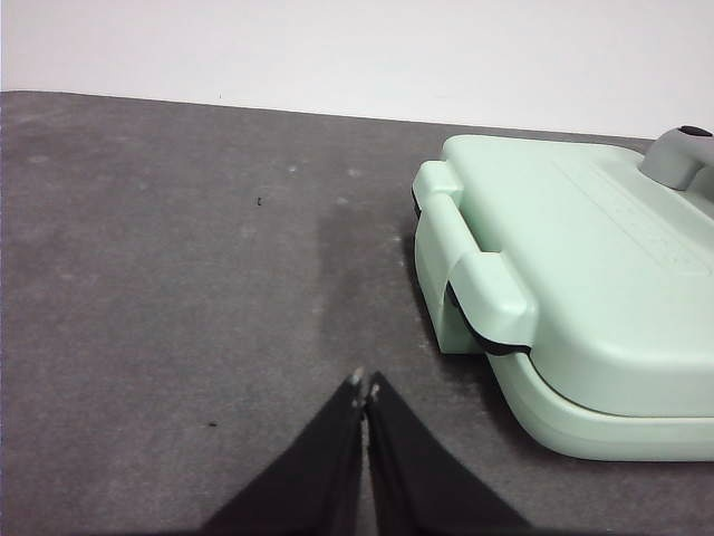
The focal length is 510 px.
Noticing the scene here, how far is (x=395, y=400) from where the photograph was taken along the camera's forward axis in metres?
0.103

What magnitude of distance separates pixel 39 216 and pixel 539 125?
2.092ft

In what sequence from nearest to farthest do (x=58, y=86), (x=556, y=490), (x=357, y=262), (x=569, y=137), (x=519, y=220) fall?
(x=556, y=490)
(x=519, y=220)
(x=357, y=262)
(x=58, y=86)
(x=569, y=137)

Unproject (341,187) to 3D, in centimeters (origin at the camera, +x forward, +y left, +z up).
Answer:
(50.3, 2.3, 8.1)

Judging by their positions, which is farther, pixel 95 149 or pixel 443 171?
pixel 95 149

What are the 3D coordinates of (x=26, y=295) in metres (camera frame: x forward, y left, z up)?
(0.317, 0.211, -0.017)

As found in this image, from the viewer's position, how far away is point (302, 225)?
1.414 feet

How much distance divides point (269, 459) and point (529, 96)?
2.120 ft

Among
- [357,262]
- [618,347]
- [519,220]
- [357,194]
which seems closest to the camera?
[618,347]

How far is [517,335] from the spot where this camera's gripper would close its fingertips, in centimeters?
12.6

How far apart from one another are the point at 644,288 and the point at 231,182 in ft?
1.217

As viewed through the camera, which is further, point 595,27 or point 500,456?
point 595,27

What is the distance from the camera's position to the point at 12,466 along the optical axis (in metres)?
0.223

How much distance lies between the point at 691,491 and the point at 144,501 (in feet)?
0.846

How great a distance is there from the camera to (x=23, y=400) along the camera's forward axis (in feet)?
0.826

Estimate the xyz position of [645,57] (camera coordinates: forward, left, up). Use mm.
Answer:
(704, -387, 292)

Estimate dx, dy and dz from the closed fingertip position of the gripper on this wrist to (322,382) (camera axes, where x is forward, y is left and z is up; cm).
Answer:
(16.1, 2.5, -3.4)

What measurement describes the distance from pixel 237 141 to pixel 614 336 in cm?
47.8

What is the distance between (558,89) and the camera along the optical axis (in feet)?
2.356

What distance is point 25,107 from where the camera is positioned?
23.49 inches

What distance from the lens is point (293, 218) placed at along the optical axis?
17.27 inches

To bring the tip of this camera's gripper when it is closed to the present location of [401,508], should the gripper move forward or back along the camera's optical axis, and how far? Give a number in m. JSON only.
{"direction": "back", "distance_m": 0.049}

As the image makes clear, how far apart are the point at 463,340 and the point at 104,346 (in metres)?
0.206

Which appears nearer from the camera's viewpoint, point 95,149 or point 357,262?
point 357,262

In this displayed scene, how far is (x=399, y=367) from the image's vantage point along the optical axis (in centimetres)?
30.1

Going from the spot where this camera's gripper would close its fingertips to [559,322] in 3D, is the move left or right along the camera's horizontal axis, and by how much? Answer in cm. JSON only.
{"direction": "right", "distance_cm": 8.1}

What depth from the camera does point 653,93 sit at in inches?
28.83
